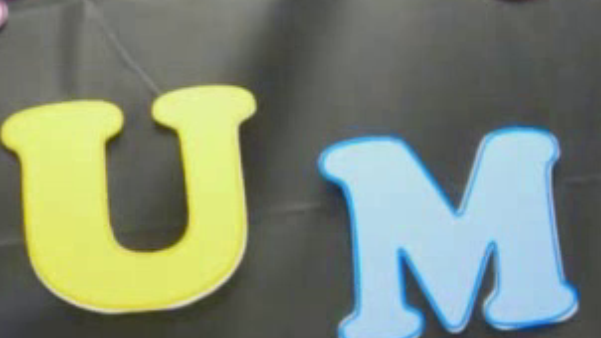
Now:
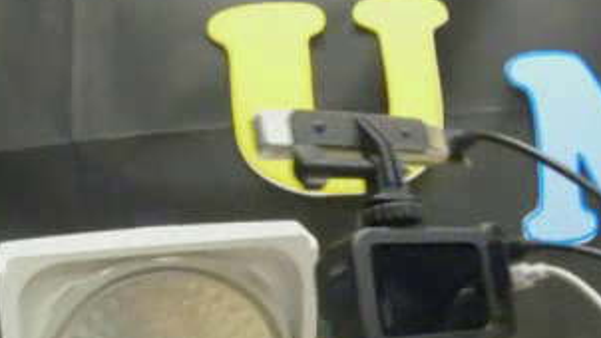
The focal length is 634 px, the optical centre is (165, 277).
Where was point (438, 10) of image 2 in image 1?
[245, 101]
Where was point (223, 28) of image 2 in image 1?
[16, 133]
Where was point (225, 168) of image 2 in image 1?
[19, 285]
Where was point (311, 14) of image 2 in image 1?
[108, 114]
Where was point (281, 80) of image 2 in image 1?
[74, 188]
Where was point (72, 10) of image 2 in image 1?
out of view
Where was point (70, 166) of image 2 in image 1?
out of view
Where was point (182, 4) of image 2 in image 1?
out of view
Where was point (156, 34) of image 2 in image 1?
out of view
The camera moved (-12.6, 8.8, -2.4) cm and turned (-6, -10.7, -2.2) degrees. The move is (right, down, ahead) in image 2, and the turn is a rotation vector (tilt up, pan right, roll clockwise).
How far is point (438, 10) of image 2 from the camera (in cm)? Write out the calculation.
Same point in image 1: (245, 101)
Lens distortion: too large to triangulate
Depth by eye ≈ 79.8 cm
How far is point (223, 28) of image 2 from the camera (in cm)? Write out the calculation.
Same point in image 1: (16, 133)
Lens distortion: too large to triangulate
Depth by eye ≈ 88.9 cm
